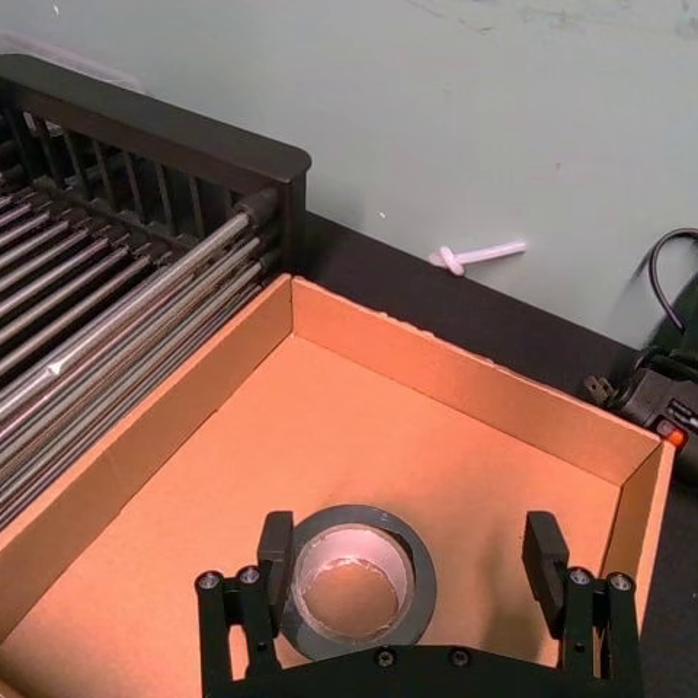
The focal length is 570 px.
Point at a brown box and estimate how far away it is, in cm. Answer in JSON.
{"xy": [320, 403], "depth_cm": 28.8}
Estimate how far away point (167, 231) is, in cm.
34.1
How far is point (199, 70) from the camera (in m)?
0.395
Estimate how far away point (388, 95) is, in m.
0.333
